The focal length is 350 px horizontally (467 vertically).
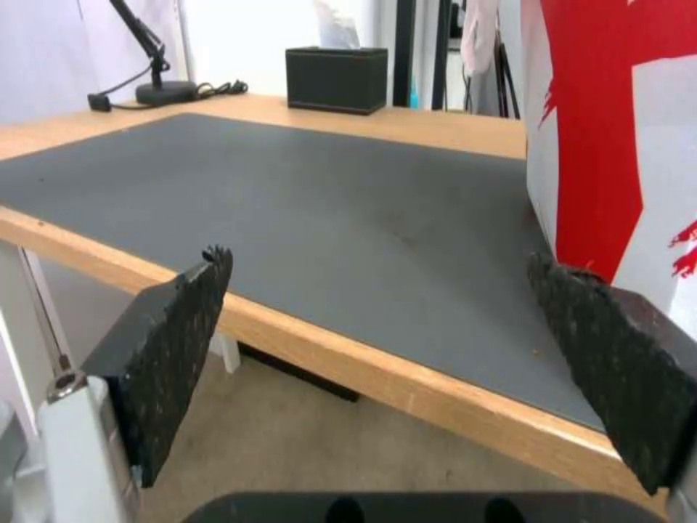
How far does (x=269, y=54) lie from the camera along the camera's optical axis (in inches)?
37.47

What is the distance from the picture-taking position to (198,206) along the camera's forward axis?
1.317ft

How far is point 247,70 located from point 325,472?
89.3cm

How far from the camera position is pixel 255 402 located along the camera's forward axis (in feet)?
4.00

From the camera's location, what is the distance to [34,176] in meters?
0.47

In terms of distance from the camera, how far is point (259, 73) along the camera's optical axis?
3.215 ft

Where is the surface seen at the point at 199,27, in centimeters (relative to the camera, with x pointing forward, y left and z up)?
(101.5, 43.5, 50.5)

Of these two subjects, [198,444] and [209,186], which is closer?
[209,186]

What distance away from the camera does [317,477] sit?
101.7 centimetres

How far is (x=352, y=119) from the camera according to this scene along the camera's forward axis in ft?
2.39

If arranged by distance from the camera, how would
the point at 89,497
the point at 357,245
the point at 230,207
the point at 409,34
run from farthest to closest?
the point at 409,34
the point at 230,207
the point at 357,245
the point at 89,497

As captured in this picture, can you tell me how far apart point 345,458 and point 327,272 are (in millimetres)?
871

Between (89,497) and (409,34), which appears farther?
(409,34)

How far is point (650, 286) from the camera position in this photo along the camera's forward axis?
6.69 inches

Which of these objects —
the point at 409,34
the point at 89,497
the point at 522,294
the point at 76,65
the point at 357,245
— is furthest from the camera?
the point at 76,65

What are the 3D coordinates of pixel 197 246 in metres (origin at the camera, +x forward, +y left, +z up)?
(0.338, 0.146, 0.010)

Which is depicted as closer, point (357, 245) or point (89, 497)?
point (89, 497)

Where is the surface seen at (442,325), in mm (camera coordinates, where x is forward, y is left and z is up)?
(258, -68, -36)

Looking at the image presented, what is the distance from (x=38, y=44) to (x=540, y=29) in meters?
1.29

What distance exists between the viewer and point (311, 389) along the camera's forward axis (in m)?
1.26

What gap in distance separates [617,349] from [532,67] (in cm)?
20.0

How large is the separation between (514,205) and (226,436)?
3.387ft

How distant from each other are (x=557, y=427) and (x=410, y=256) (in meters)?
0.16
